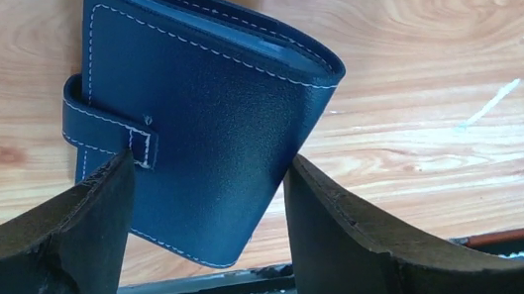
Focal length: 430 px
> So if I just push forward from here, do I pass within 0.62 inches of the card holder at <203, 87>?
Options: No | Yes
No
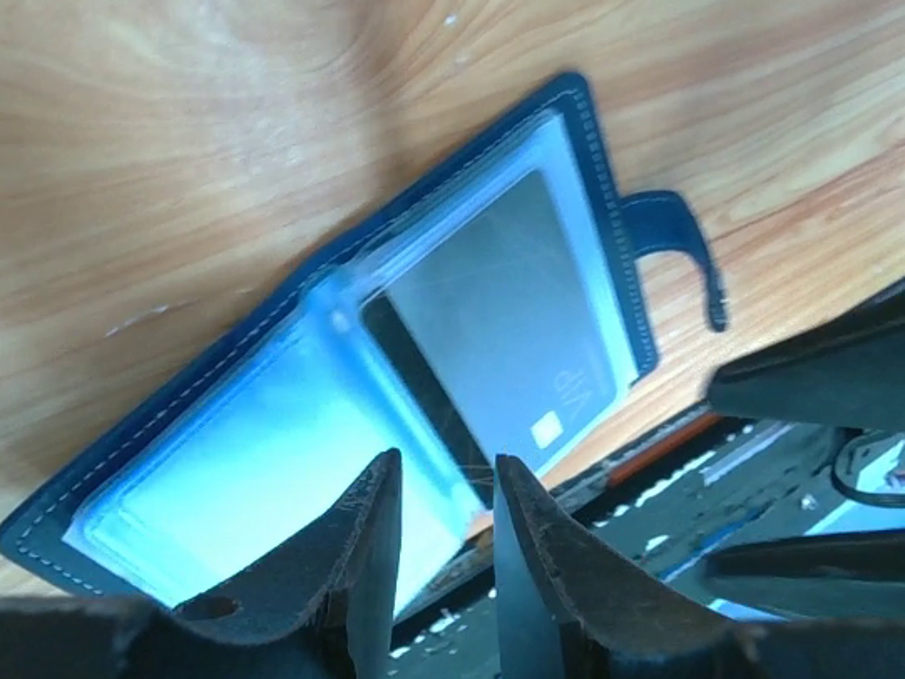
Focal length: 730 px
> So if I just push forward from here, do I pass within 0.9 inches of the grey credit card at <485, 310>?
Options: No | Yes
Yes
